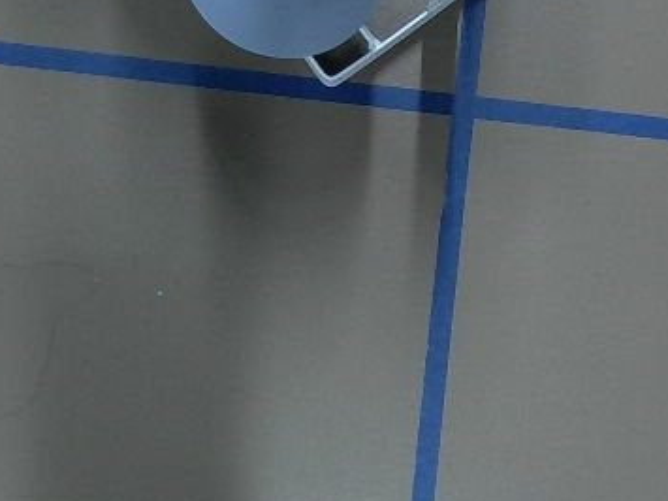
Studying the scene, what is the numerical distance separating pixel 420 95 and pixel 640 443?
0.607 ft

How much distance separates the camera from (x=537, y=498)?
0.39 m

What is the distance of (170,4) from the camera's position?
0.39 m

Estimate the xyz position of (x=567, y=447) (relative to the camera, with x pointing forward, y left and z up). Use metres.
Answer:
(0.387, -0.104, -0.088)

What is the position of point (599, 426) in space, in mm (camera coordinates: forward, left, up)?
(388, -119, -79)

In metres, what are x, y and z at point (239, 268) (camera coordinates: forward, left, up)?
(0.388, 0.042, -0.008)

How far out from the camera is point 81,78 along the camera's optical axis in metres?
0.39

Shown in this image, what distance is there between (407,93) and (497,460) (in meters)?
0.17

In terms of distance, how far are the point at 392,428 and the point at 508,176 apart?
12.4 centimetres

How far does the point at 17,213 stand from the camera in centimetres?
38.7

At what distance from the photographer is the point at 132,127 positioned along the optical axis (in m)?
0.39

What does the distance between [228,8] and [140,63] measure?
102 mm

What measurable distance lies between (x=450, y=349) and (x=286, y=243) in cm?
8.7

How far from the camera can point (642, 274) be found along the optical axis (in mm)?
389

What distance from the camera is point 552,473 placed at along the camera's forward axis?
0.39 metres

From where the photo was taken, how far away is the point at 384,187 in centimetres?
38.9

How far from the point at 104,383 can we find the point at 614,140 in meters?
0.25

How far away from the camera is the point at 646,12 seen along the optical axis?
39.1cm
